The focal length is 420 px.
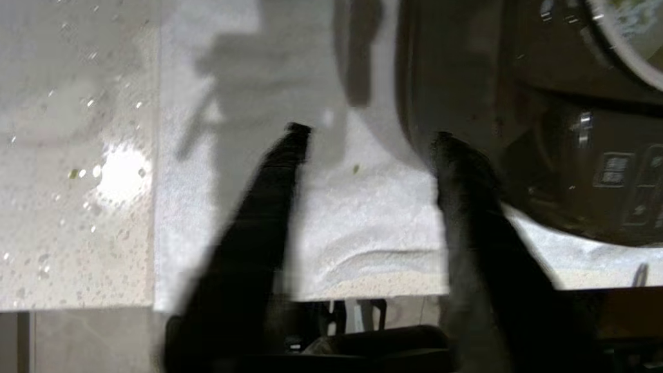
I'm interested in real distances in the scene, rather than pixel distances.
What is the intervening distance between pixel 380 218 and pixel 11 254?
1.023ft

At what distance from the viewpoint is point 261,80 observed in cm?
35.1

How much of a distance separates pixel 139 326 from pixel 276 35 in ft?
3.831

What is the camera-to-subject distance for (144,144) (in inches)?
12.99

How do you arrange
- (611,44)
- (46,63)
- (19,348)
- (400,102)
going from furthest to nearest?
(19,348) > (400,102) > (46,63) > (611,44)

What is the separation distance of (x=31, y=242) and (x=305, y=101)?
24.6 centimetres

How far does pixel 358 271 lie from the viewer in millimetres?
428

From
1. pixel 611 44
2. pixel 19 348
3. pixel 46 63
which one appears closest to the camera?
pixel 611 44

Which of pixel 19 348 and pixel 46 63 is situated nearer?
pixel 46 63

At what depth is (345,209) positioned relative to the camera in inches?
15.82

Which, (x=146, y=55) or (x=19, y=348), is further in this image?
(x=19, y=348)

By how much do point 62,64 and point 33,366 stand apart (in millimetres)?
1242

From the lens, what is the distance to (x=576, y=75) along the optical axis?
0.738 ft

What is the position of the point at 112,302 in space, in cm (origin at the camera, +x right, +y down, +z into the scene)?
(-18.6, 9.9, 35.3)

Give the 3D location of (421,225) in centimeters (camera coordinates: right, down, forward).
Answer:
(9.2, 4.1, 43.4)

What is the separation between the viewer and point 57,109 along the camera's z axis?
0.997 feet

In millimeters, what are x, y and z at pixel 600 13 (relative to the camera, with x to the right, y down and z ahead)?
(134, -86, 206)

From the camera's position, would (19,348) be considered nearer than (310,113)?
No

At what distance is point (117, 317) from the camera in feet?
3.939

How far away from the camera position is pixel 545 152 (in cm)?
24.4

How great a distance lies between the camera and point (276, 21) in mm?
346

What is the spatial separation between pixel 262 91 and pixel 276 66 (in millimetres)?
25

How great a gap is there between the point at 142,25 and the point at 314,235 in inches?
9.01
